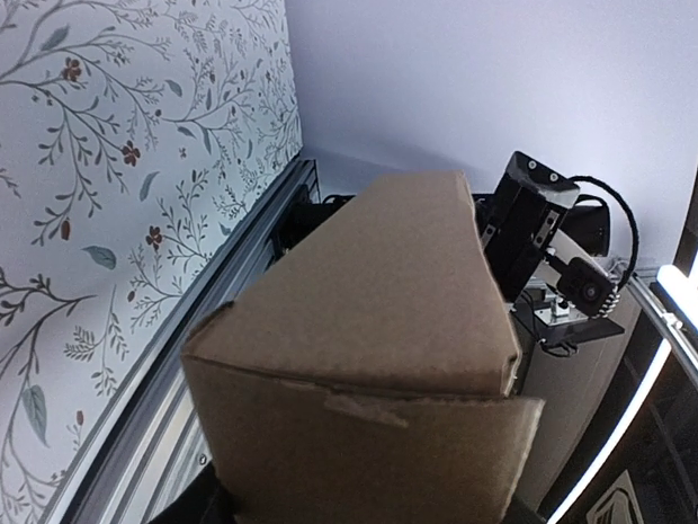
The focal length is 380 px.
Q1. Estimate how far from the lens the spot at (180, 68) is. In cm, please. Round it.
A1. From the lens, the spot at (180, 68) is about 27 centimeters away.

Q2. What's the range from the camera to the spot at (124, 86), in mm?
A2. The depth of the spot at (124, 86) is 208 millimeters.

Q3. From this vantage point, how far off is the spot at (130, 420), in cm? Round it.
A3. Looking through the camera, the spot at (130, 420) is about 22 centimeters away.

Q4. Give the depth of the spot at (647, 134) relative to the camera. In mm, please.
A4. The distance between the lens and the spot at (647, 134) is 630 millimeters.

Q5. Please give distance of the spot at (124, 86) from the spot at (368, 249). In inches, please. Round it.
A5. The actual distance between the spot at (124, 86) and the spot at (368, 249) is close to 9 inches.

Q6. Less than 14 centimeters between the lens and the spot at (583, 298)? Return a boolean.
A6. false

